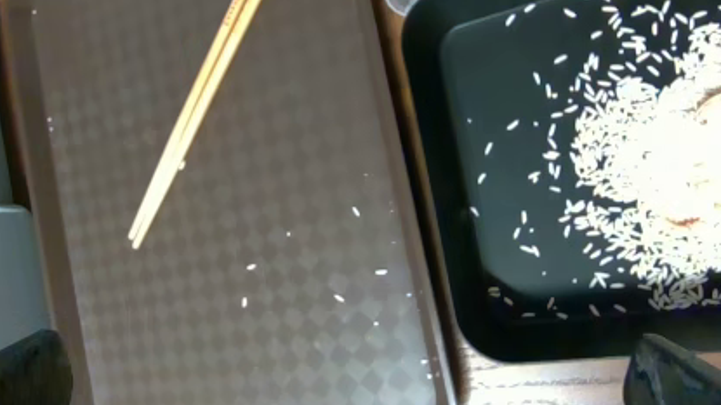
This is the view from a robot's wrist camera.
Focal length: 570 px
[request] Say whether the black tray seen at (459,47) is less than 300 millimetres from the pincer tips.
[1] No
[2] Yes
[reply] 2
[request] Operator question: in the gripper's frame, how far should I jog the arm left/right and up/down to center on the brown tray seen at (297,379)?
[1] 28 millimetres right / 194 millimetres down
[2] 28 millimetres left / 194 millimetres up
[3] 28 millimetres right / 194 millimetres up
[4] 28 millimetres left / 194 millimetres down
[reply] 4
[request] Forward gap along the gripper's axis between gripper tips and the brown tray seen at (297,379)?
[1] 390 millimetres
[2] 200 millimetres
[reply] 2
